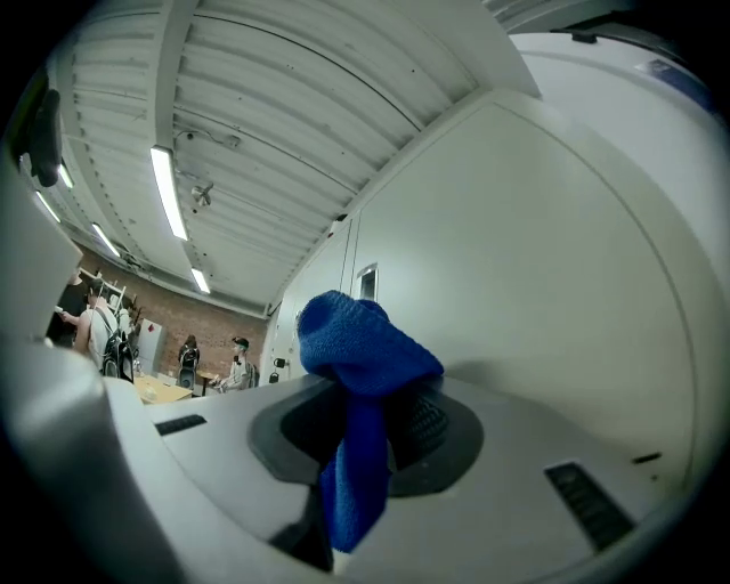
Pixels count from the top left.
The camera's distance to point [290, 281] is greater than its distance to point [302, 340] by 289 centimeters.
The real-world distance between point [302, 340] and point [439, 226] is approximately 14 centimeters.
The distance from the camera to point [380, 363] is 8 centimeters.
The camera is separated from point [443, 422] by 6 centimeters.
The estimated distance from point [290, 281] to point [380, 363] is 322 centimeters.
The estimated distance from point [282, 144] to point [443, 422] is 164 centimeters.
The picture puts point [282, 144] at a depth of 101 centimeters.
